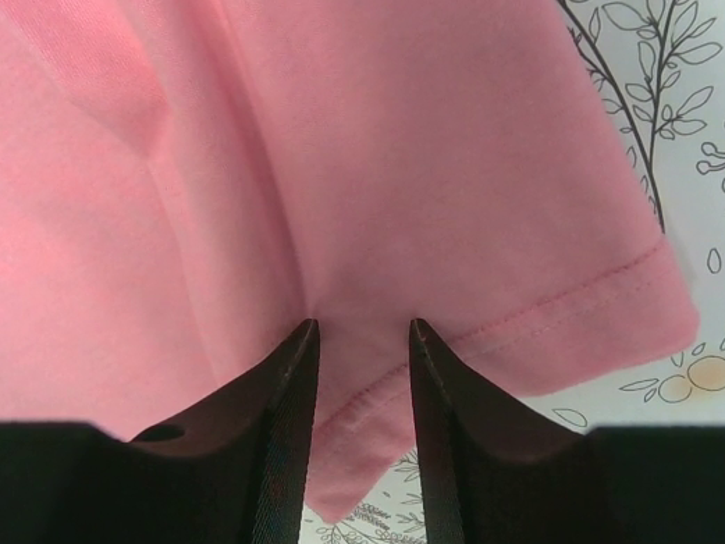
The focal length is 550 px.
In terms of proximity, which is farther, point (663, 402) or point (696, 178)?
point (663, 402)

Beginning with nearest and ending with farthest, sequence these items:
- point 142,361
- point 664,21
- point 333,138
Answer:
1. point 664,21
2. point 333,138
3. point 142,361

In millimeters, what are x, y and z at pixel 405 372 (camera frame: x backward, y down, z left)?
(-161, 29, -13)

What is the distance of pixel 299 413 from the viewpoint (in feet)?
0.350

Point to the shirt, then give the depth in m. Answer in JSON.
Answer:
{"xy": [340, 100], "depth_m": 0.126}

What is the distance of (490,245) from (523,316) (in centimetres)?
2.2

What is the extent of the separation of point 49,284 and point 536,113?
145 mm

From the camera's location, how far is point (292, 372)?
104 mm

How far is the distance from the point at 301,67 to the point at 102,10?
46 millimetres

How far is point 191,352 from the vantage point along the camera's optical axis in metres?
0.170

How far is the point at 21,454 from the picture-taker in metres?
0.033

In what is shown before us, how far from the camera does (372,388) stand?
0.542ft

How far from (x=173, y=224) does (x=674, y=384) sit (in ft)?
0.473

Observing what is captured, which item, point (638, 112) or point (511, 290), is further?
point (511, 290)

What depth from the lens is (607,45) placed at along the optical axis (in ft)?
0.363

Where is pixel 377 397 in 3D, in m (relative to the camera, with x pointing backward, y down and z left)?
(-0.166, 0.038, -0.005)

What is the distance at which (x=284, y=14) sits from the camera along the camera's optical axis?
0.386 feet

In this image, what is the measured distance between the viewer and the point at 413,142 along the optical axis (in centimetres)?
12.8
